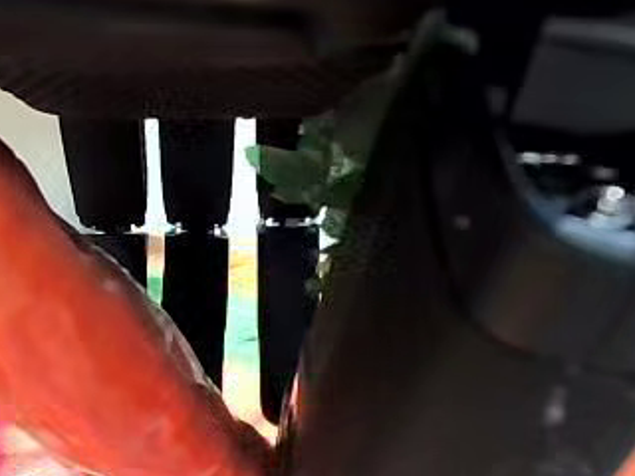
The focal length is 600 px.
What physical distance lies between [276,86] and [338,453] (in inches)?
1.75

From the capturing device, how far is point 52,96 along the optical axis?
0.236ft

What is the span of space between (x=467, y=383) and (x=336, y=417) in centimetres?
1.9

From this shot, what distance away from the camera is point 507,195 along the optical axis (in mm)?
53

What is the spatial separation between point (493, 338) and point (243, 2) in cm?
3.7

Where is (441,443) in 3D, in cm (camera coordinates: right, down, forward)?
(1.3, 2.2, 6.4)

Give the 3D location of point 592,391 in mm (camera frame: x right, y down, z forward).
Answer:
(25, 14, 59)

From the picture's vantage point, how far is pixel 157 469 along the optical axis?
0.087 metres

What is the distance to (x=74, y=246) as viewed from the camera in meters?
0.078

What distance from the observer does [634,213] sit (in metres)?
0.056

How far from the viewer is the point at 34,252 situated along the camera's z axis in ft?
0.240

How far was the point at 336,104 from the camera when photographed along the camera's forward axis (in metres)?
0.076

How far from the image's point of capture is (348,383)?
2.72 inches

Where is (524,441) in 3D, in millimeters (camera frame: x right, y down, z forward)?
(20, 20, 62)

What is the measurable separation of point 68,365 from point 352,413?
0.038 m

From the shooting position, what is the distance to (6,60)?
0.200 feet

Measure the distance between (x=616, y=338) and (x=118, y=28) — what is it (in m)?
0.053
